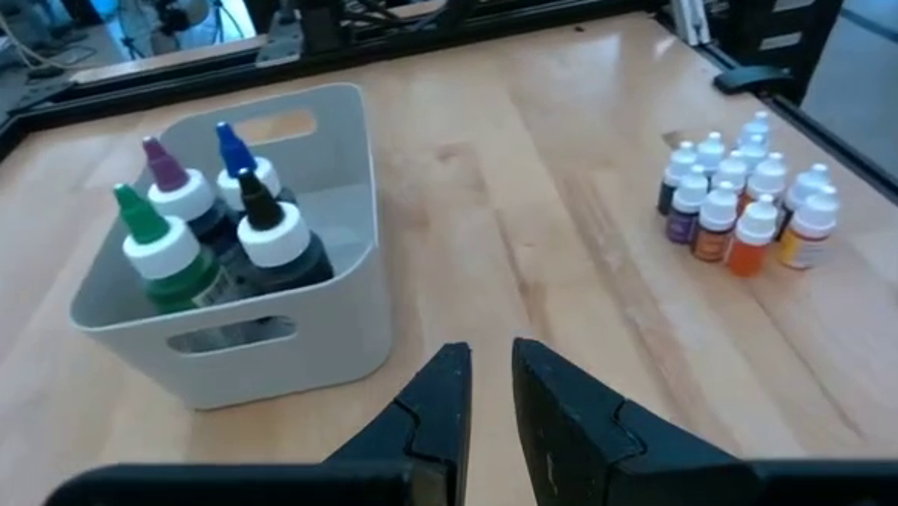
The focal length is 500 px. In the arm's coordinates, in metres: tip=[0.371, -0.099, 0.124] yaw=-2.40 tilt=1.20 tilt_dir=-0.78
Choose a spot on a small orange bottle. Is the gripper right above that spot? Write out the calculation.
Small orange bottle: at (759, 220)
Spot straight below the gripper: below the image
Gap right in the image ≈ 0.144 m
Gap up in the image ≈ 0.135 m
Image right, in the arm's axes = (cos(yaw), sin(yaw)) = (cos(-2.40), sin(-2.40)) = (-0.737, -0.675)
Image up, in the arm's axes = (-sin(yaw), cos(yaw)) = (0.675, -0.737)
Move = gap right · image right + gap up · image up = 0.144 · (-0.737, -0.675) + 0.135 · (0.675, -0.737) = (-0.015, -0.197) m
Target = tip + move = (0.371, -0.099) + (-0.015, -0.197) = (0.356, -0.296) m
Length of the move = √((-0.015)² + (-0.197)²) = 0.198 m
Lined up (within 0.02 m)? 0.198 ≥ 0.02, so no
